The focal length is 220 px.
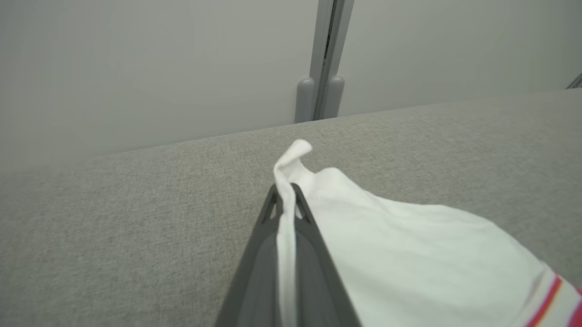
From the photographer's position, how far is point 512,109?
0.858 ft

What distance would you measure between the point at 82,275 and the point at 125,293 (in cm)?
2.7

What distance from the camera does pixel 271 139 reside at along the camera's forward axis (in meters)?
0.187

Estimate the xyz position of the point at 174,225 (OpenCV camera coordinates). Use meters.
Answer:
(-0.067, 0.030, 0.127)

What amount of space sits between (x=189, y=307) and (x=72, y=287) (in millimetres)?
60

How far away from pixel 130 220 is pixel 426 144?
9.03 inches

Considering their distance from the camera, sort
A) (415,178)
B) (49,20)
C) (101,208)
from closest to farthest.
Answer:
(101,208), (415,178), (49,20)

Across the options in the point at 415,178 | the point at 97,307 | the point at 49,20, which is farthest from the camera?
the point at 49,20

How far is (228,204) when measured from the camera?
5.47 inches

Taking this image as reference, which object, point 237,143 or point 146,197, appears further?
point 237,143

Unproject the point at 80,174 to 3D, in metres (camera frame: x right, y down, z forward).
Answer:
(-0.148, 0.000, 0.151)

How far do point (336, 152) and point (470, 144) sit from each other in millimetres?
131

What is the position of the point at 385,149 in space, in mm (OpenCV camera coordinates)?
(79, -21, 186)

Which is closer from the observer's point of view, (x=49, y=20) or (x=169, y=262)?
(x=169, y=262)

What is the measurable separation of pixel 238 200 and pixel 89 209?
0.299ft

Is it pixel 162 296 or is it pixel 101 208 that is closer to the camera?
pixel 162 296

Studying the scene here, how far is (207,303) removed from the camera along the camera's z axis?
0.102 meters

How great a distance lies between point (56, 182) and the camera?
0.145 meters

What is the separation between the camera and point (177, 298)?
0.335 ft

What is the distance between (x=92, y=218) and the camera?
0.128m

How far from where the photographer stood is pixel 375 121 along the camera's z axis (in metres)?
0.217

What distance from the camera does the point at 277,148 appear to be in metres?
0.180

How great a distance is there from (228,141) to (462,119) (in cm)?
24.1
